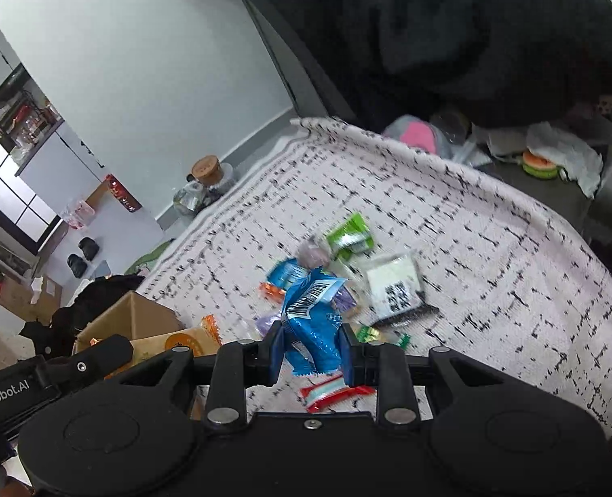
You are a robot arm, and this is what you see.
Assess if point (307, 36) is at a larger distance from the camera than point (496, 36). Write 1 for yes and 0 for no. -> 1
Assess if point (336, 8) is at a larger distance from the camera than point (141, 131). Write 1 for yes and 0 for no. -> 0
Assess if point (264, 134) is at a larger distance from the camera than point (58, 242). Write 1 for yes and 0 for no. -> 0
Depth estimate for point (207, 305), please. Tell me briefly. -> Around 40.0 centimetres.
